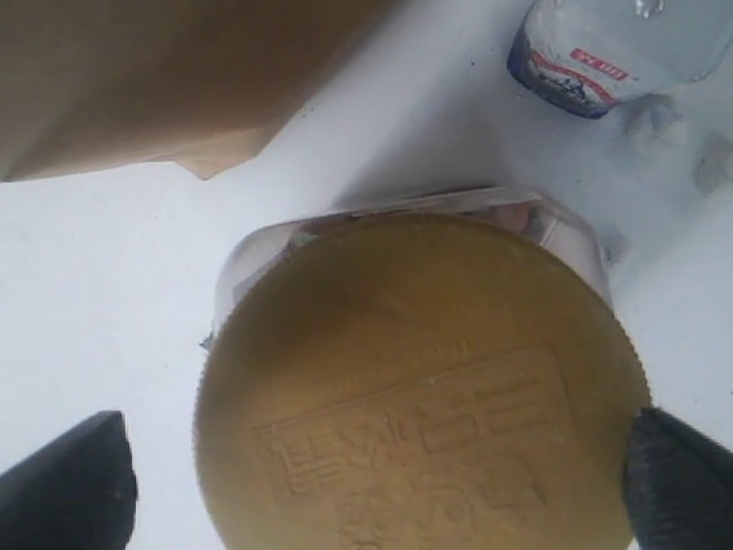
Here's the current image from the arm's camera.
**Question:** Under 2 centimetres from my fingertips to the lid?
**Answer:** yes

